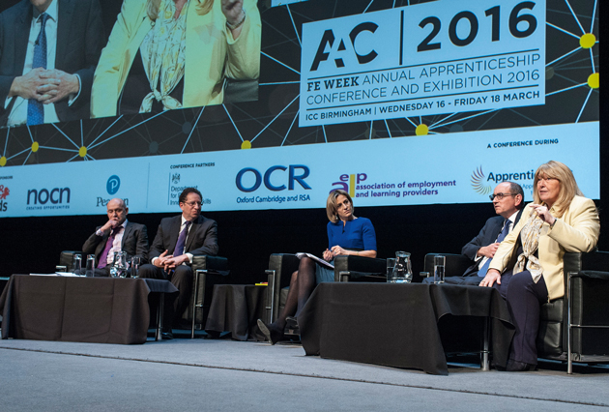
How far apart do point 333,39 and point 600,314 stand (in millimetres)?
2957

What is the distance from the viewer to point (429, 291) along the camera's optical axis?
2.89m

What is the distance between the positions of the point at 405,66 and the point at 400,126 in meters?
0.44

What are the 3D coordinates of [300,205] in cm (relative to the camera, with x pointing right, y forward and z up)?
(-3, 513, 0)

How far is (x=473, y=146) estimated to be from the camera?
4.52 m

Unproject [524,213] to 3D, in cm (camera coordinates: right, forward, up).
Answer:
(115, 346, -4)

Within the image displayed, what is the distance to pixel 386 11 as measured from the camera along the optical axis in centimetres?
494

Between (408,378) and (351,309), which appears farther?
(351,309)

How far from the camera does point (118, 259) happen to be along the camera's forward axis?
14.0 ft

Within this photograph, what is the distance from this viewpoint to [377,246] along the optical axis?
205 inches

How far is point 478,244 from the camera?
423 cm

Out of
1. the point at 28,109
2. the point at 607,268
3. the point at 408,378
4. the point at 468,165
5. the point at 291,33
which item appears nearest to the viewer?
the point at 408,378

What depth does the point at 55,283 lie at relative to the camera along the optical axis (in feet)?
13.5

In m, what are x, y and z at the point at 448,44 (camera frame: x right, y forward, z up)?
(1.02, 4.67, 1.15)

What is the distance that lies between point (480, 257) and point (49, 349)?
2.54m

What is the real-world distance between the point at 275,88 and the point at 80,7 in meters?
2.47

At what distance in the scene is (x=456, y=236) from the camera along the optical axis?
15.8 feet

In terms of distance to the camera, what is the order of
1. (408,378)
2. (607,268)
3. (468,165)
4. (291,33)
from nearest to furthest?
(408,378), (607,268), (468,165), (291,33)

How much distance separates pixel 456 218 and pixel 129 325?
2.31m

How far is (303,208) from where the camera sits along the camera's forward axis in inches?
202

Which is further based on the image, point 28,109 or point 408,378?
point 28,109

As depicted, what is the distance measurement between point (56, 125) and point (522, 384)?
5.26m

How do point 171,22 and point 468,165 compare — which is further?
point 171,22
